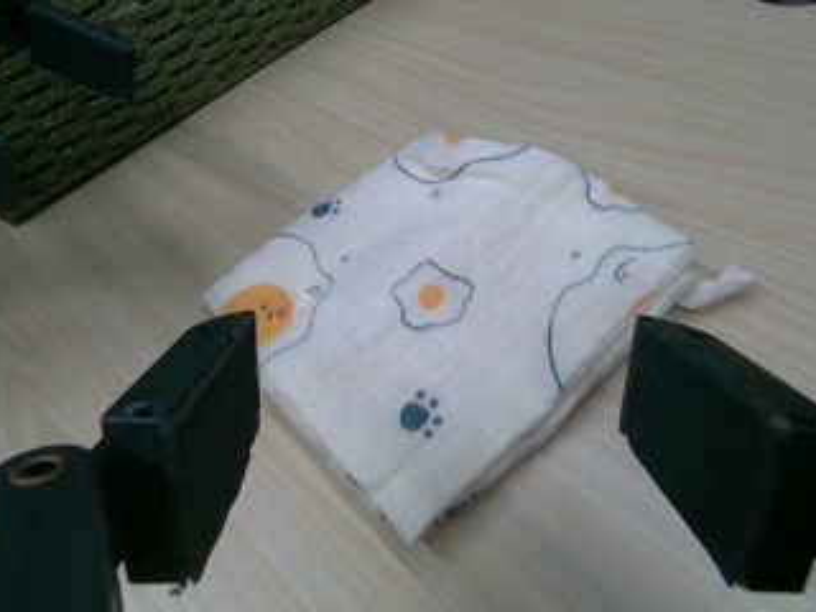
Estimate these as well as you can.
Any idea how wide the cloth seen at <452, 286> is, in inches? 5.9 inches.
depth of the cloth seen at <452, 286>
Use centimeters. 21.5 centimeters.
